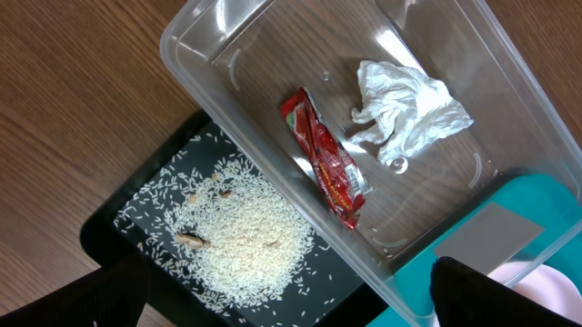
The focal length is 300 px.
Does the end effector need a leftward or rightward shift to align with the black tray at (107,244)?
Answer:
Easy: left.
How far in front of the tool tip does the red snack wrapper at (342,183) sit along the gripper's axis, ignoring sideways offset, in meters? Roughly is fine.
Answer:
Around 0.18 meters to go.
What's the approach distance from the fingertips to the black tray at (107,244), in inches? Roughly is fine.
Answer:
6 inches ahead.
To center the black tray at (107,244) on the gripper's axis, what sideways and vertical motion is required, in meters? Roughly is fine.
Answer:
Move the gripper 0.19 meters left and 0.13 meters down.
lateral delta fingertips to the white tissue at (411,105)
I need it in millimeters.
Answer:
About 99 millimeters right, I think.
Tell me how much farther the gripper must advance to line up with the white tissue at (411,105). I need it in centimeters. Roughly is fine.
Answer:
That'd be 17 centimeters.
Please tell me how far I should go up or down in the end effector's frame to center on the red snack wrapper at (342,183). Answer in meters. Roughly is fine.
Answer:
Move 0.07 meters down.
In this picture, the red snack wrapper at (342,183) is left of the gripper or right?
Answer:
right
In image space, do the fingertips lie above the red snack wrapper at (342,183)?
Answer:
No.
